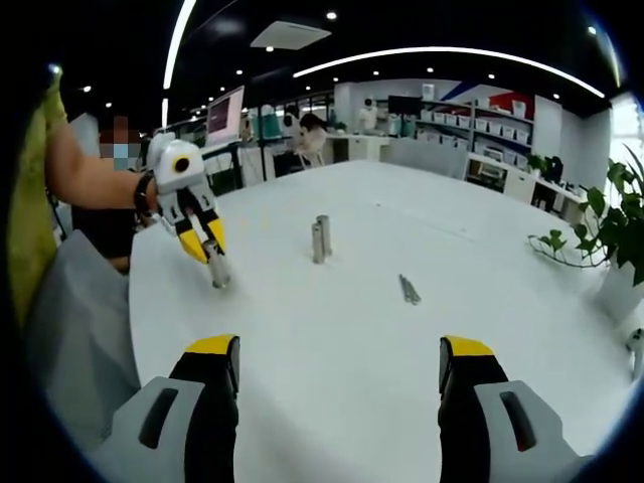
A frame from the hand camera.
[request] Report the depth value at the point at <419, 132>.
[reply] Estimated at 178.2 inches.
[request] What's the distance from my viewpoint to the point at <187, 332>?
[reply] Its depth is about 8.0 inches.
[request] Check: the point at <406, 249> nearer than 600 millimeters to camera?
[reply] Yes
